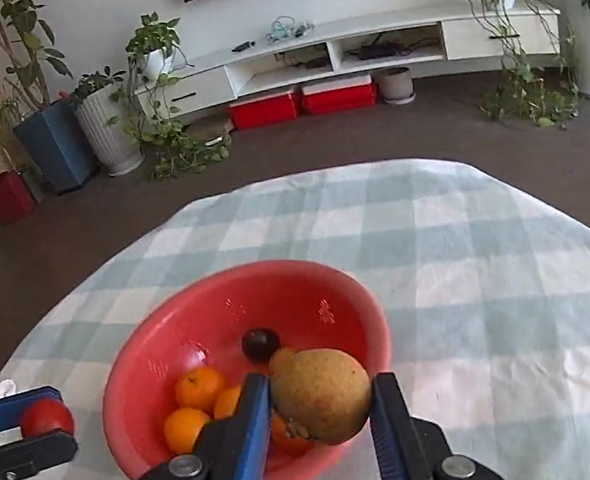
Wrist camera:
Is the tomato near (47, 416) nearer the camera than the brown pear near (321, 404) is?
Nope
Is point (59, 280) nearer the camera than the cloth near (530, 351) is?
Nope
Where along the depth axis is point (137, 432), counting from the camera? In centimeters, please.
The camera is 25.1 cm from point (137, 432).
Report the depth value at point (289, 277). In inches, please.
Roughly 12.7 in from the viewpoint.
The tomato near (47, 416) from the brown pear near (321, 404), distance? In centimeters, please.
15.8 cm
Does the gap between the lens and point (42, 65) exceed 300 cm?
Nope
